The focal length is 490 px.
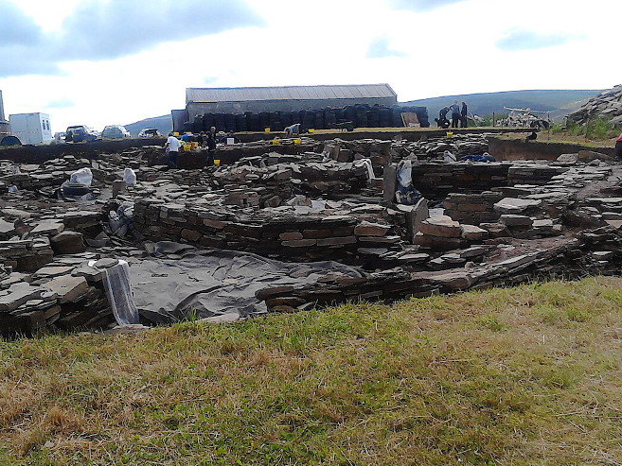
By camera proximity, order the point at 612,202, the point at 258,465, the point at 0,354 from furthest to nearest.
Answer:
the point at 612,202
the point at 0,354
the point at 258,465

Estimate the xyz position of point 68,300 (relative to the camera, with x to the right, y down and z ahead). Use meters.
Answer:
(-2.32, 0.64, 4.61)

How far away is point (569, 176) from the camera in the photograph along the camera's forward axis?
10.2m

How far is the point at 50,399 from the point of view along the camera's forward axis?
10.3 feet

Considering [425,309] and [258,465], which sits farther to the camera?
[425,309]

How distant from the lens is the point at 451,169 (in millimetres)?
12280

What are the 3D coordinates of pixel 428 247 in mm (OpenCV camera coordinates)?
(1598, 193, 6635)

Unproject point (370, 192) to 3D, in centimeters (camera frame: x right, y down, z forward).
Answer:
(148, -101, 1204)

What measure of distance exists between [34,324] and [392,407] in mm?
3293

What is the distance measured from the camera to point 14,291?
187 inches

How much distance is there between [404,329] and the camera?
160 inches

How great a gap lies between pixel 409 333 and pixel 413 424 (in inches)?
48.0

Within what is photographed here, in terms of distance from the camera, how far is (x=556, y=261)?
569cm

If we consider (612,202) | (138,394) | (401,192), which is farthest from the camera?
(401,192)

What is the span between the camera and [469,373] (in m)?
3.31

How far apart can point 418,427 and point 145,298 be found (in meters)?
3.85

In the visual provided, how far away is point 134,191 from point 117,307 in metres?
7.41

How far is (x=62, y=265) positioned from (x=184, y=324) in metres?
3.32

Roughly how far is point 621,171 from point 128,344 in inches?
416

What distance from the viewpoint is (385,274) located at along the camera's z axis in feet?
17.1

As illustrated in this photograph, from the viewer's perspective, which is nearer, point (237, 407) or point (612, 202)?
point (237, 407)

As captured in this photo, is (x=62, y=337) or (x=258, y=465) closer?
(x=258, y=465)

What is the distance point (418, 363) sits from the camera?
343 cm
